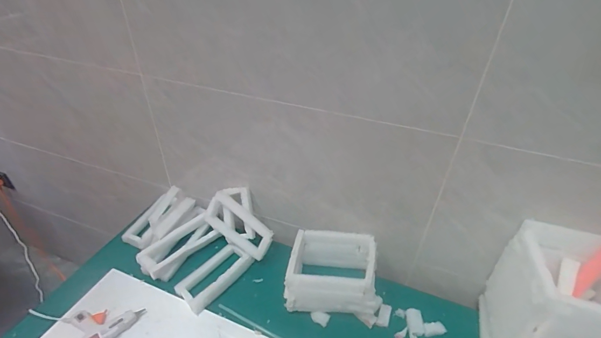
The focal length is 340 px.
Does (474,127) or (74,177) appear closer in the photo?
(474,127)

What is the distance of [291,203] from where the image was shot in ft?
3.334

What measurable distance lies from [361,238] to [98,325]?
67.4 cm

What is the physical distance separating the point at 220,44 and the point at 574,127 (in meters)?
0.770

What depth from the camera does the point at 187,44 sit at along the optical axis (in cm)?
86.0

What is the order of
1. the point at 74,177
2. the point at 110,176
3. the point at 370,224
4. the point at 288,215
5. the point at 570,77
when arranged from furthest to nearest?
the point at 74,177
the point at 110,176
the point at 288,215
the point at 370,224
the point at 570,77

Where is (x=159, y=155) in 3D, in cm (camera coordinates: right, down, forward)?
(-44.7, -4.2, 106.3)

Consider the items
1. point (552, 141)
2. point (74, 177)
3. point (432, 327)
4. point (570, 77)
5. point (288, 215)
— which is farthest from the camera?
point (74, 177)

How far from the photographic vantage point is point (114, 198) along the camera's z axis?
4.941 feet

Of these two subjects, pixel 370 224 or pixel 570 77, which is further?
pixel 370 224

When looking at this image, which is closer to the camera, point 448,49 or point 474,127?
point 448,49

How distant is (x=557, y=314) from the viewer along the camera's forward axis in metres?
0.585

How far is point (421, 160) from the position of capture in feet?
2.506

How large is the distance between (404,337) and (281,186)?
19.92 inches

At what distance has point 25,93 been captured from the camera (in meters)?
1.173

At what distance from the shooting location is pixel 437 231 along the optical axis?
0.843 metres

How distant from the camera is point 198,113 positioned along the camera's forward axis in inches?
35.64

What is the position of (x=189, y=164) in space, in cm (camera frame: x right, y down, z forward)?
(-35.5, -1.3, 107.7)

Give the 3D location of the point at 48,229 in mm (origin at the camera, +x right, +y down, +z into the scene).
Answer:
(-1271, 306, 1697)

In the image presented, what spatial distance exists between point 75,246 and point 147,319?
124.6 cm

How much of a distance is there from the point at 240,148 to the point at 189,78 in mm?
261

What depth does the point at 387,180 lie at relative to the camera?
85.1 centimetres

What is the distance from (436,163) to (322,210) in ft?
1.176
